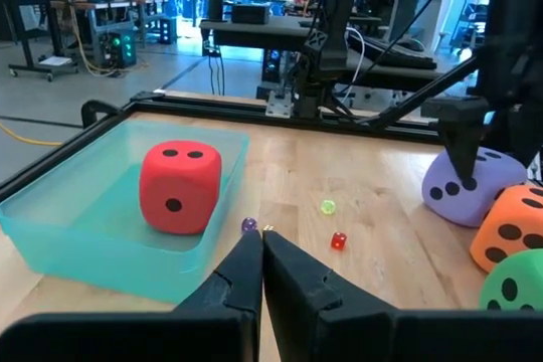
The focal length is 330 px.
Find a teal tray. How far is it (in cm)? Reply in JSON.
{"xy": [82, 236], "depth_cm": 26.6}
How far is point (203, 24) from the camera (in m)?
1.067
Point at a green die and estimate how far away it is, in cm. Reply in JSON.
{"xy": [516, 283], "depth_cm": 24.4}
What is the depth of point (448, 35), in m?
3.700
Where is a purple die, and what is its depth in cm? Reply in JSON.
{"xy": [461, 201], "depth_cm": 38.8}
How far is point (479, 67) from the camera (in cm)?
35.4
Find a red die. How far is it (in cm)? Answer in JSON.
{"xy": [179, 187], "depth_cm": 31.5}
